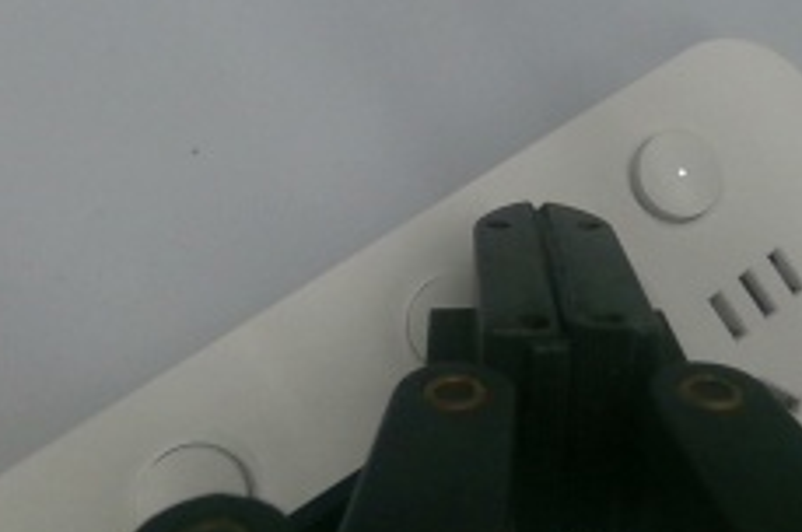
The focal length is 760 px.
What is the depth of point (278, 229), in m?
0.143
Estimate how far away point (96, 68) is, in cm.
14.3
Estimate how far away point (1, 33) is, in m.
0.141
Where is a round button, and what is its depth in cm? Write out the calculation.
Pixel: (677, 166)
Endpoints: (655, 136), (695, 215)
Apparent span = √((695 − 655)² + (215 − 136)²) = 89 px
Real span ≈ 1.4 cm
Distance from the camera = focal length × real span ÷ apparent span = 760 × 1.4 ÷ 89 = 12.0 cm
